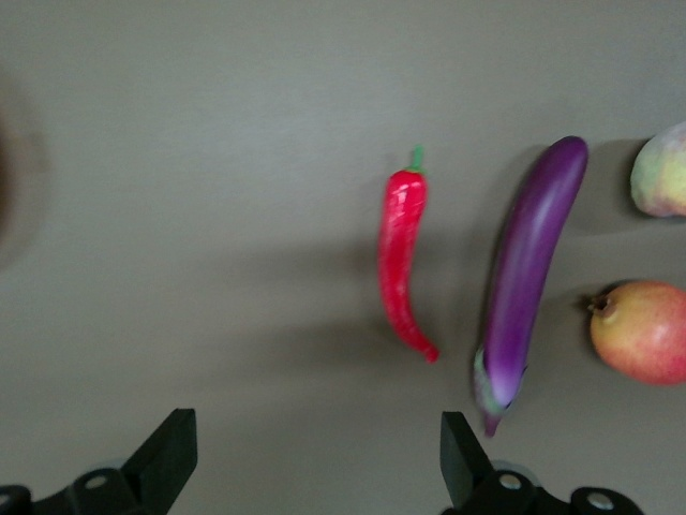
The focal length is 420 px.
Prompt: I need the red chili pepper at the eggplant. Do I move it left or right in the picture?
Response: Right.

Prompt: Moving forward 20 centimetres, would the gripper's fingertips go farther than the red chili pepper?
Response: Yes.

